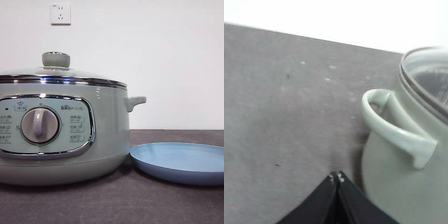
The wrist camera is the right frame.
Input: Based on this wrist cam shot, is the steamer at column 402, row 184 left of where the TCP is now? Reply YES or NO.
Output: NO.
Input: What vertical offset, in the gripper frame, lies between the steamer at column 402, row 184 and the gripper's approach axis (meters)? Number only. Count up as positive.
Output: -0.043
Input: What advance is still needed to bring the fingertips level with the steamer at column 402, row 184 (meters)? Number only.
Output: 0.063
